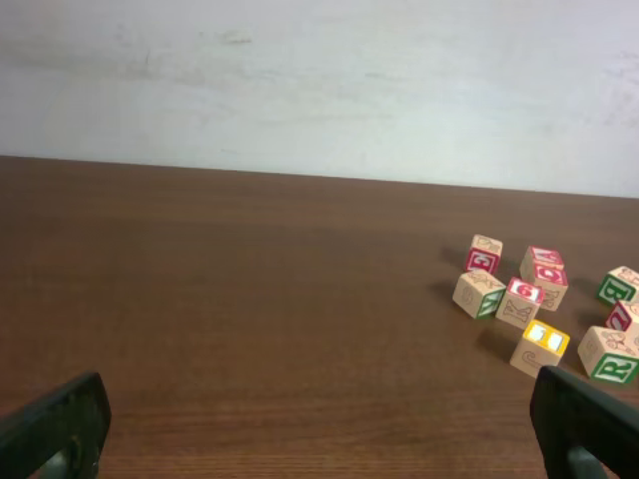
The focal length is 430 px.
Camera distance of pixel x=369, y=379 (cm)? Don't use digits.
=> Thirty-two centimetres.
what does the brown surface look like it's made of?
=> it looks like dark brown wood.
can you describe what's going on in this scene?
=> a handful of small letter blocks with red, green and yellow faces sit together on the right side of a dark brown surface. the rest of the surface is empty, with a pale wall behind it. two black gripper fingers poke in at the bottom corners.
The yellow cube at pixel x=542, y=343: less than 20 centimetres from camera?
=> Nope.
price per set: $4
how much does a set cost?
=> $4 per set
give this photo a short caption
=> toy blocks on a wooden table
